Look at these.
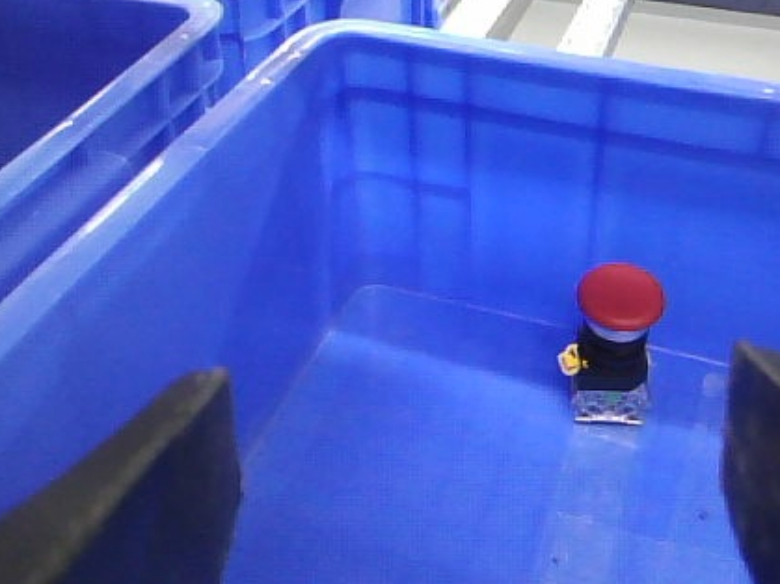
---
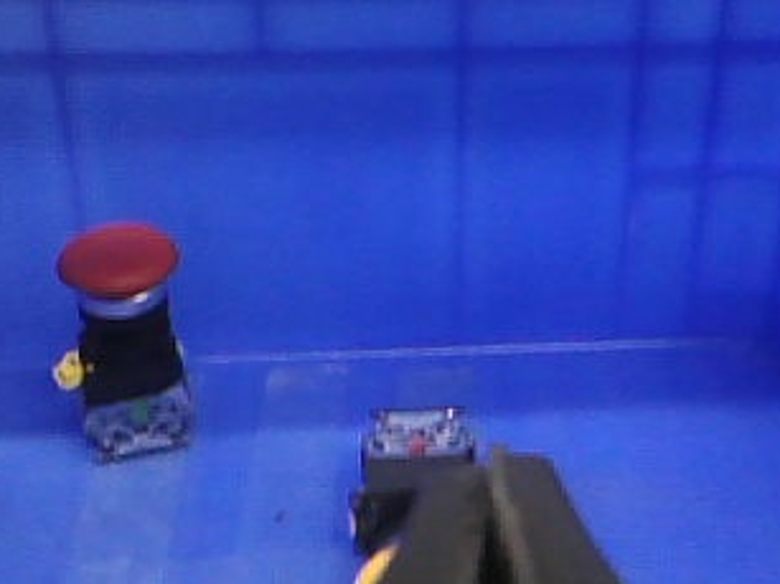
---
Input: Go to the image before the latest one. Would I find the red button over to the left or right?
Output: right
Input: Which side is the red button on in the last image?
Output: left
